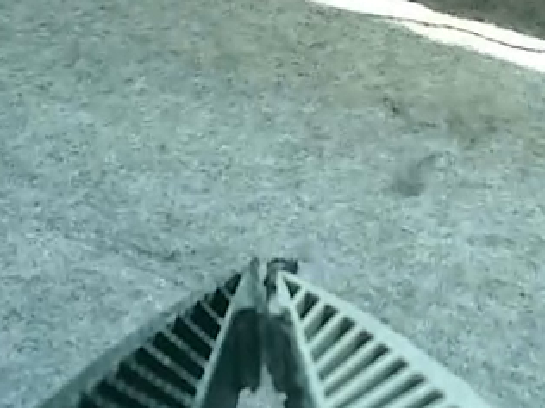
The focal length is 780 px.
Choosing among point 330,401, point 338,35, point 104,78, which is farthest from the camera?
point 338,35

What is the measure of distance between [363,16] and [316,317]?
28.0 centimetres

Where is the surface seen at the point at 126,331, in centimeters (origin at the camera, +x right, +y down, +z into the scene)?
(-4.6, 4.1, 25.4)

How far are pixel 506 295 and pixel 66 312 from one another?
0.481 ft

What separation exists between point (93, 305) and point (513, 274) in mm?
143

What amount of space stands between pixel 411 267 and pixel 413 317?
0.066 feet

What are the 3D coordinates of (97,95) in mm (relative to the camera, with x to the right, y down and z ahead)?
(-74, -46, 330)

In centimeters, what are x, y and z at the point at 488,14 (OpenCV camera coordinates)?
(10.7, -9.4, 37.8)

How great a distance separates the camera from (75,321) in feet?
0.840

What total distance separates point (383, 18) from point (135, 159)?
147 mm

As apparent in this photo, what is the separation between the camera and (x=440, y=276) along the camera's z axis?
10.59 inches

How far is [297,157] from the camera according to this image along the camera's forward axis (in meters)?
0.308

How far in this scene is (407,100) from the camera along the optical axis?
1.090 feet

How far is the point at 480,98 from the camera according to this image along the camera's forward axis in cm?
33.4

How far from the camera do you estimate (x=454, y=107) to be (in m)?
0.329

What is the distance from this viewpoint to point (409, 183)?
0.981ft

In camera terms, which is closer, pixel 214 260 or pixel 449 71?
pixel 214 260

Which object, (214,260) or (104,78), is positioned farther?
(104,78)

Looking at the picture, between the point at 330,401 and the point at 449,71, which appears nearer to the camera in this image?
the point at 330,401

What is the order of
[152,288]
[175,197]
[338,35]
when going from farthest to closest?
[338,35] > [175,197] > [152,288]

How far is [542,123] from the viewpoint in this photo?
12.75 inches

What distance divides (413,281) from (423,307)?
0.011 metres

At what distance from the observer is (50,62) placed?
1.130 ft
